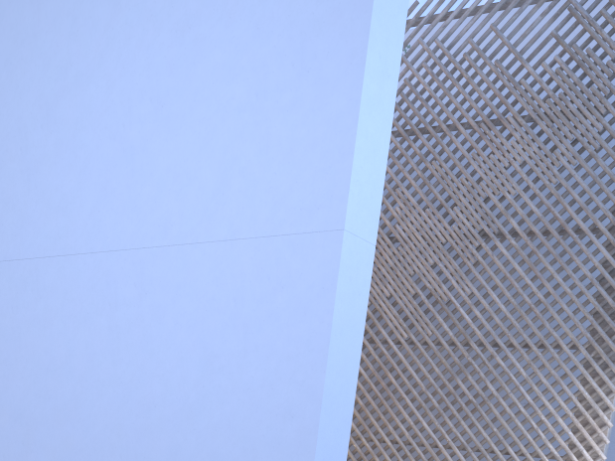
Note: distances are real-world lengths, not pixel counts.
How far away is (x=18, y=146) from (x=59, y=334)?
846 millimetres

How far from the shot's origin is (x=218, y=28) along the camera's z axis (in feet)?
10.8

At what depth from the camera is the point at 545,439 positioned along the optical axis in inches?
239

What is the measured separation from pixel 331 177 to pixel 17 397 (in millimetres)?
1705

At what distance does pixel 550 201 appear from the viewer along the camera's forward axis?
25.6ft

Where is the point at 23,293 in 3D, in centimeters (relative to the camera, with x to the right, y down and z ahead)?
(-121, 23, 368)

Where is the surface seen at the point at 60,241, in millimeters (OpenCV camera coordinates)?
(-1007, 28, 3598)

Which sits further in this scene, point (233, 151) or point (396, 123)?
point (396, 123)

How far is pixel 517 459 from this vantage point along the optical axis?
6.12 metres

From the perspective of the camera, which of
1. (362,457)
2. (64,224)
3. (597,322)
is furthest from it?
(362,457)

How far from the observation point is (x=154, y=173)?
11.0 feet

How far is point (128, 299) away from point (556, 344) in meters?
3.97

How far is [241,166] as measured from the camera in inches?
122

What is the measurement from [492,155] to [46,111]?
393 centimetres

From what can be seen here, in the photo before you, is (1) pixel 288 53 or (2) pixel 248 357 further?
(1) pixel 288 53

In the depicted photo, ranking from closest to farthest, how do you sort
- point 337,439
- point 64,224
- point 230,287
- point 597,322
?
point 337,439, point 230,287, point 64,224, point 597,322

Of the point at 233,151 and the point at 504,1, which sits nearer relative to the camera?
the point at 233,151

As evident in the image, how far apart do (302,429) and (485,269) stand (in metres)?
4.25

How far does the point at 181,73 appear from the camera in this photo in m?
3.37

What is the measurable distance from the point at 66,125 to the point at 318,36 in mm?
1210

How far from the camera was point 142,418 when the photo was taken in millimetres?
3100

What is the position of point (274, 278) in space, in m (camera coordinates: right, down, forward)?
(-0.10, 0.14, 2.89)

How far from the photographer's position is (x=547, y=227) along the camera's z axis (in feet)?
21.5
